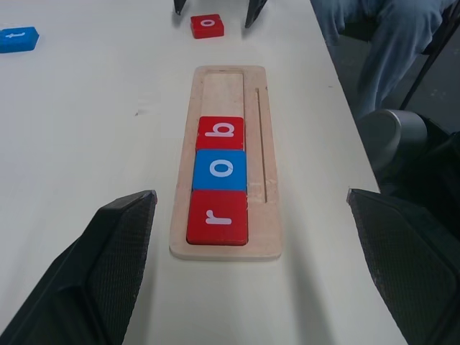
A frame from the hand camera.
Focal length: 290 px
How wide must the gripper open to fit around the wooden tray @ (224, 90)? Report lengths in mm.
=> 57 millimetres.
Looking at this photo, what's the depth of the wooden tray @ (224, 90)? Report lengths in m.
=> 0.216 metres.
